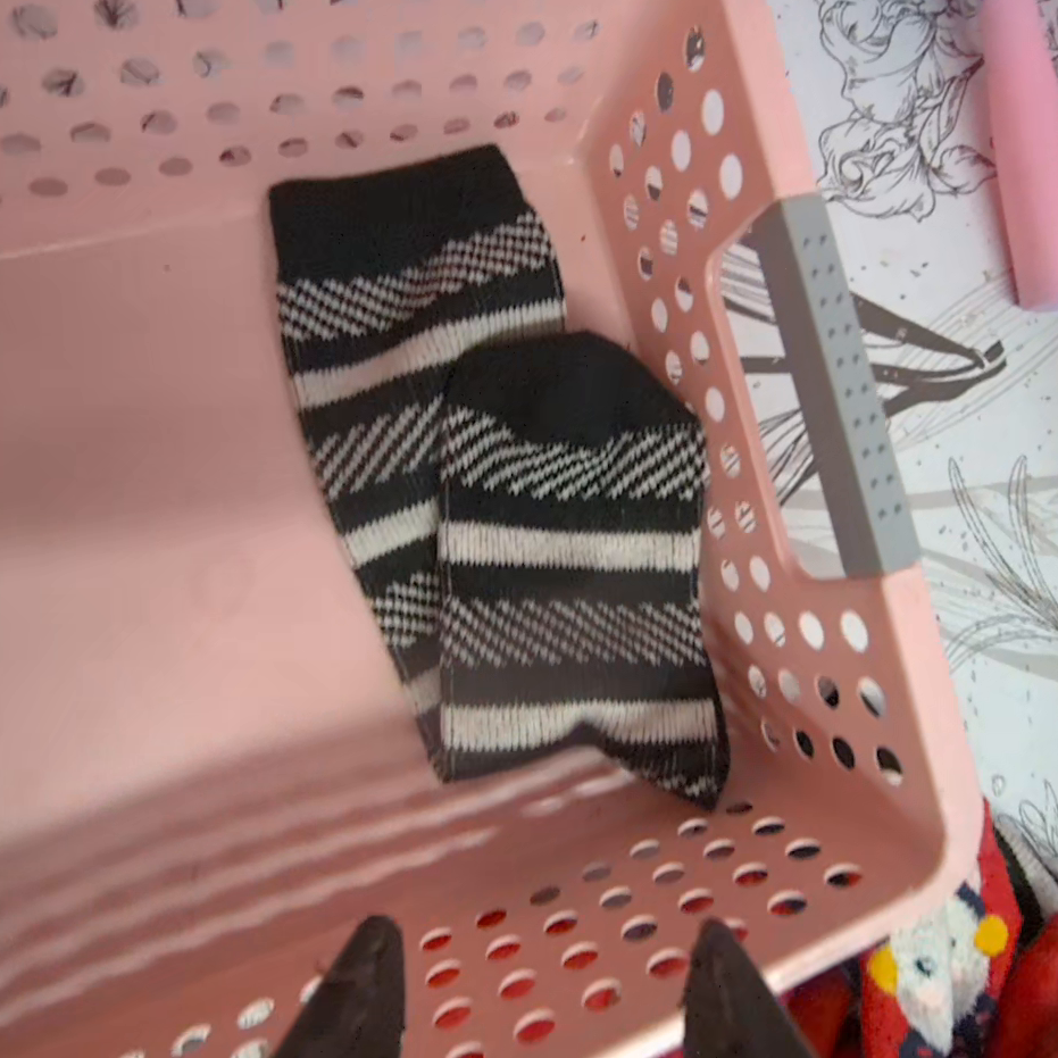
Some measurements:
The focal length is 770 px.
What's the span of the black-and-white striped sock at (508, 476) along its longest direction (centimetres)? Roughly 15.8 cm.
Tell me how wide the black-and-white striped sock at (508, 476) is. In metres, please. It measures about 0.105 m.
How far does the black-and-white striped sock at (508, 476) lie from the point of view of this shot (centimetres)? Roughly 21.6 cm from the viewpoint.
